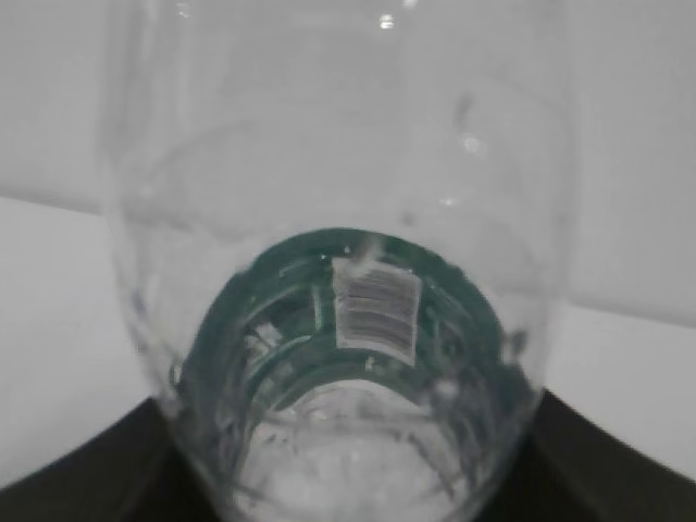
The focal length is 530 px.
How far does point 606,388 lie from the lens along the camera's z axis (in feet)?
1.241

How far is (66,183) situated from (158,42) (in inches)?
8.80

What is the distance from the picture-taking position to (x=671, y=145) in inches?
16.42

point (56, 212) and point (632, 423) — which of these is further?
point (56, 212)

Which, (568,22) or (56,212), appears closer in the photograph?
(568,22)

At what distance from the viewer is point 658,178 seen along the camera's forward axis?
0.431 m

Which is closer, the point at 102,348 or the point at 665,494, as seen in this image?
the point at 665,494

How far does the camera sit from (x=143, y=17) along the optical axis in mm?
421

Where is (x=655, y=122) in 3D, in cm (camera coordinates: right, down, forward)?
(23.3, -9.1, 41.1)

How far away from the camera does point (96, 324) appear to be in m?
0.405

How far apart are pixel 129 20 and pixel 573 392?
43.6 cm

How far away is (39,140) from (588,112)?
0.511 m

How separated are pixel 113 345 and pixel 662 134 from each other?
44.0 centimetres

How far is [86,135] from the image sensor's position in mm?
525

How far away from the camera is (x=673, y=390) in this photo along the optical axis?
38.0cm

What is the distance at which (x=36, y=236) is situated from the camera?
514mm

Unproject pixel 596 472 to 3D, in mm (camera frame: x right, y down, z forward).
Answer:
(31, 29, 67)

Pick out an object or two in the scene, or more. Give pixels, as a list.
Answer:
- bottle (348, 326)
